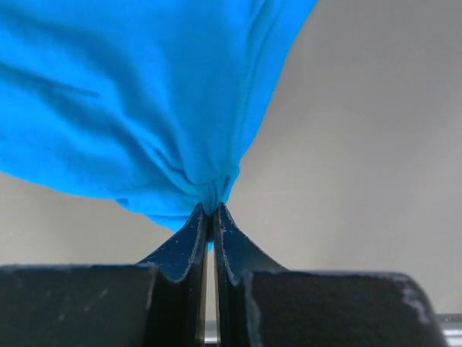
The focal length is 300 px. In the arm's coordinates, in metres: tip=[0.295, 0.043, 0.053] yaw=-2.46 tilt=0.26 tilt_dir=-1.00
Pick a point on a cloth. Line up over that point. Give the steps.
Cloth: at (123, 91)
Spot straight below the gripper: (210, 185)
Error right in the image ≈ -0.042 m
Error up in the image ≈ 0.050 m
Image right, in the arm's axes = (cos(yaw), sin(yaw)) = (cos(-2.46), sin(-2.46)) = (-0.777, -0.630)
Image up, in the arm's axes = (-sin(yaw), cos(yaw)) = (0.630, -0.777)
Move = error right × image right + error up × image up = -0.042 × (-0.777, -0.630) + 0.050 × (0.630, -0.777) = (0.064, -0.012) m
Goal = tip + move = (0.295, 0.043) + (0.064, -0.012) = (0.359, 0.031) m
Distance to move = √(0.064² + (-0.012)²) = 0.065 m
Lined up to begin with (within 0.02 m)? 0.065 ≥ 0.02, so no
